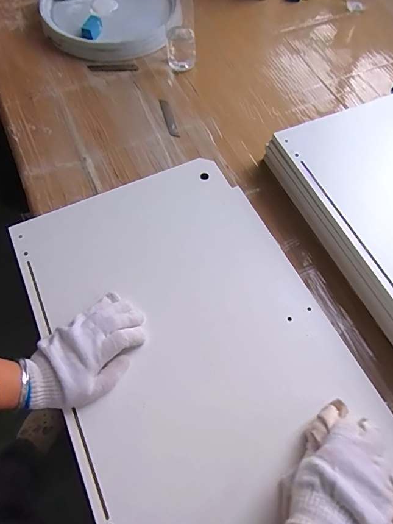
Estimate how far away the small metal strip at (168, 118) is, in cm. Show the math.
Opposite edges: (163, 99), (175, 137)
True size ≈ 7.4 cm
Size in the image = √((175 − 163)² + (137 − 99)²) = 40 px
Focal length ≈ 370 px
Depth = focal length × true size / size in the image = 370 × 7.4 / 40 = 68.5 cm
